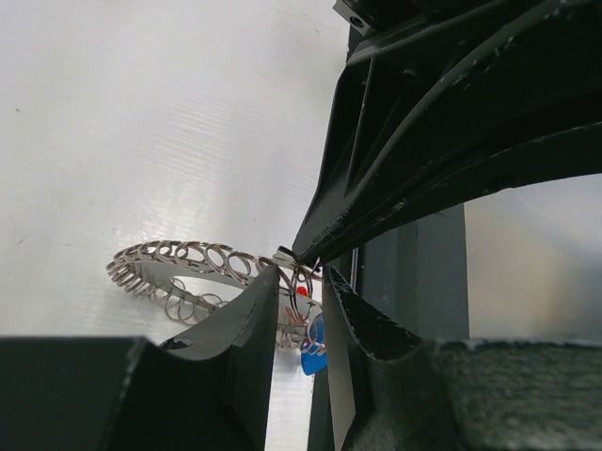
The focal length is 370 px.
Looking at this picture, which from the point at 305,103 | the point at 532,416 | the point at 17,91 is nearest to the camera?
the point at 532,416

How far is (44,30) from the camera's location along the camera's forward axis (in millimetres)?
287

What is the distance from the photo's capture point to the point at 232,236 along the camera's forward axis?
0.302 m

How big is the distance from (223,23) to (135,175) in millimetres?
188

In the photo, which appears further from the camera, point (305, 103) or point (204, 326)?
point (305, 103)

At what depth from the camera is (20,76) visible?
0.884 ft

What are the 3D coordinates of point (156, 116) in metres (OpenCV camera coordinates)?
(-0.122, -0.096, 0.305)

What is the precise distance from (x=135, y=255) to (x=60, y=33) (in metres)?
0.227

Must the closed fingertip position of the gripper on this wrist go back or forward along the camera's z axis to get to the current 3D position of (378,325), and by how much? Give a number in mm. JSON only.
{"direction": "back", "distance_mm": 62}

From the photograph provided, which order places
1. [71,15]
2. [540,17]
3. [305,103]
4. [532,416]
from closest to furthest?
[532,416] < [540,17] < [71,15] < [305,103]

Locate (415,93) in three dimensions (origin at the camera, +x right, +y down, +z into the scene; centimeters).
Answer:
(3.9, -4.8, 12.6)

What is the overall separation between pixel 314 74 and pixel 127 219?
24.4 cm

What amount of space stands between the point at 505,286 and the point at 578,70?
39.8cm

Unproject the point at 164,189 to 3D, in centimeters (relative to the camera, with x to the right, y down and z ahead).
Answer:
(-10.9, -3.3, 28.9)

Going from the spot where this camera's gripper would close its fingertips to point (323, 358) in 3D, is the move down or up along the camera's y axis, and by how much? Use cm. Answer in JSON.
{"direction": "down", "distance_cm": 7.8}

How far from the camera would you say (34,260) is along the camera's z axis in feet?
0.786

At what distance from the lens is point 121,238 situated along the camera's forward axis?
26.6cm

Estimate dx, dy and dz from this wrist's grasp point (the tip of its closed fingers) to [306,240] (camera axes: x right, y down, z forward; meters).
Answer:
(0.003, -0.014, 0.000)

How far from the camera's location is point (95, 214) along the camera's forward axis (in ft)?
0.864

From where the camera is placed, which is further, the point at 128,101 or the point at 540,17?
the point at 128,101

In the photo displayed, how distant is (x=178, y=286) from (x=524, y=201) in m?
0.441

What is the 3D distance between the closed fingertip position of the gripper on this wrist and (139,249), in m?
0.088

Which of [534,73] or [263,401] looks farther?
[263,401]

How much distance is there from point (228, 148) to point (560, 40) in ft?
0.922

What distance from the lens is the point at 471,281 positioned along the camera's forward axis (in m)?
0.397

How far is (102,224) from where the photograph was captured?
0.864 feet

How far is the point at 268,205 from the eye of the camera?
1.061ft
